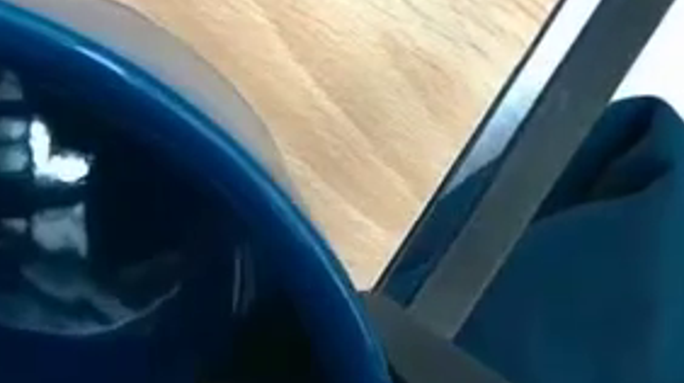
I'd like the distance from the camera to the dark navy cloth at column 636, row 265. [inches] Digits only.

11.6

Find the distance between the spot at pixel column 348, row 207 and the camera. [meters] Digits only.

0.162

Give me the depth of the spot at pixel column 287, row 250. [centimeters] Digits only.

6.8

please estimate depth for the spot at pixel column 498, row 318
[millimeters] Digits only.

288

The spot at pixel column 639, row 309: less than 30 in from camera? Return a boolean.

true

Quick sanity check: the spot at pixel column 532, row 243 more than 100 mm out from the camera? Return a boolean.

true

